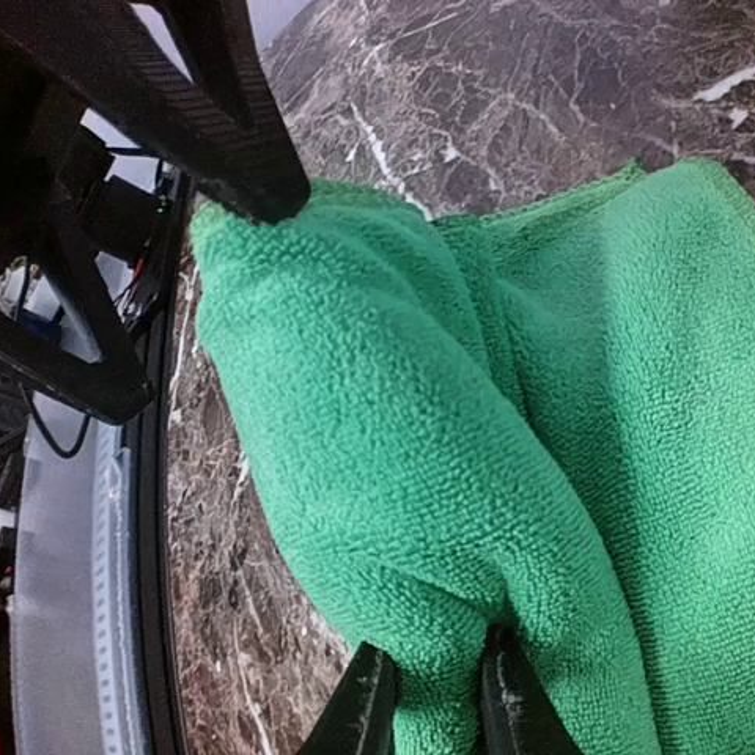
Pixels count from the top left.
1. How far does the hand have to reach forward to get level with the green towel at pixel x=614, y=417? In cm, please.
Approximately 2.9 centimetres.
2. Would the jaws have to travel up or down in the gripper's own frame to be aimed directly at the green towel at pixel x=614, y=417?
Up.
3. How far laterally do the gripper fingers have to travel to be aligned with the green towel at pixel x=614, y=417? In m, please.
0.035 metres right.
